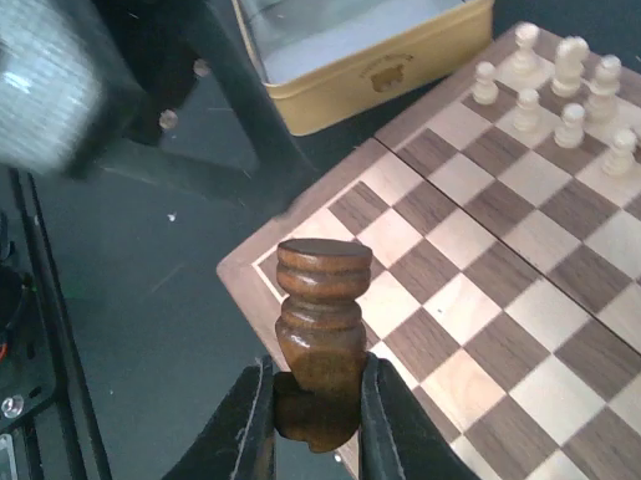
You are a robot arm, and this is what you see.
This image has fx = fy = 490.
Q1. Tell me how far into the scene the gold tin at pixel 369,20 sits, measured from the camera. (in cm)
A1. The gold tin at pixel 369,20 is at a depth of 43.6 centimeters.

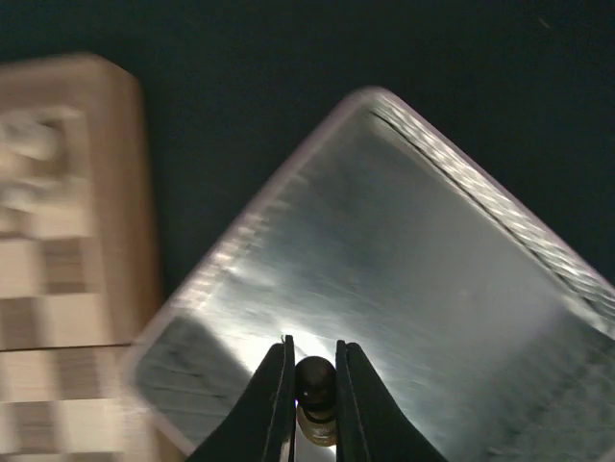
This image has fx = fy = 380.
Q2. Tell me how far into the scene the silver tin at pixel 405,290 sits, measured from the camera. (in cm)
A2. The silver tin at pixel 405,290 is at a depth of 19.7 centimeters.

